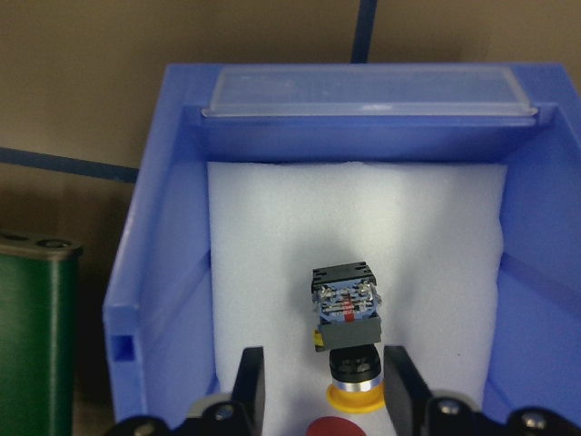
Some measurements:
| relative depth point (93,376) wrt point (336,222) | 2.2 inches |
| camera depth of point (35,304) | 8.6 inches |
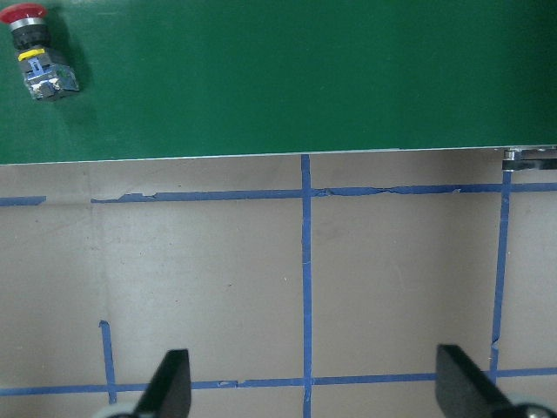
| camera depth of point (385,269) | 19.3 inches |
